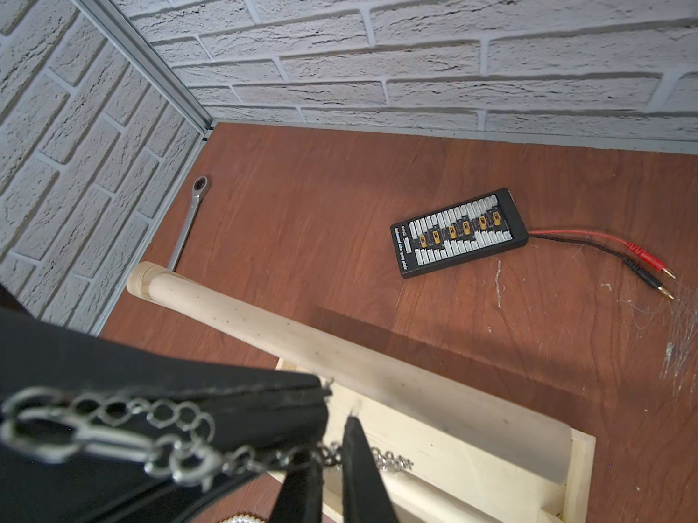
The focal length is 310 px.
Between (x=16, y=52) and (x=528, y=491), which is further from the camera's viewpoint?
(x=16, y=52)

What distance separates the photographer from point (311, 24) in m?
0.415

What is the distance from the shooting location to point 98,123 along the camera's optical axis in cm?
54.3

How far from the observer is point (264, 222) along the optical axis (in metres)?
0.509

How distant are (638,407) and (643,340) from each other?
5.6 cm

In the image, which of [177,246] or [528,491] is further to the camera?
[177,246]

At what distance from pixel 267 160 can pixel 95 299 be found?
0.428 metres

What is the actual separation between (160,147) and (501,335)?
704 mm

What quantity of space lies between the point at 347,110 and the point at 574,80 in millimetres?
298

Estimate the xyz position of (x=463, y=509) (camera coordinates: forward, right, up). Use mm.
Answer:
(183, 65, -131)

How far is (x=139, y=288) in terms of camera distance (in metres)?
0.193

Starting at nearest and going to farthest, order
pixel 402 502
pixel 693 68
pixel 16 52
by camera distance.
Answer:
pixel 402 502
pixel 693 68
pixel 16 52

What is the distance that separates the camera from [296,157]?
538 mm

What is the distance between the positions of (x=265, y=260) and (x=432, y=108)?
1.030 ft

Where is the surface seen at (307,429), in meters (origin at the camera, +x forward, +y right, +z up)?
(0.085, -0.012, -0.043)

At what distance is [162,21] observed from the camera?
0.508 metres

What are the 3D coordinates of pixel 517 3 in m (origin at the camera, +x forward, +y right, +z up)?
(0.301, 0.157, 0.226)

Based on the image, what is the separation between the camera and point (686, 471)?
0.873 feet

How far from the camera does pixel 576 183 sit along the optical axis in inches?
14.62

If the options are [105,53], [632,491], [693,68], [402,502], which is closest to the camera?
[402,502]

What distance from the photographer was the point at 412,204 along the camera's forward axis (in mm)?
430

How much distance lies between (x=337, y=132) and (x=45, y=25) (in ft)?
1.546
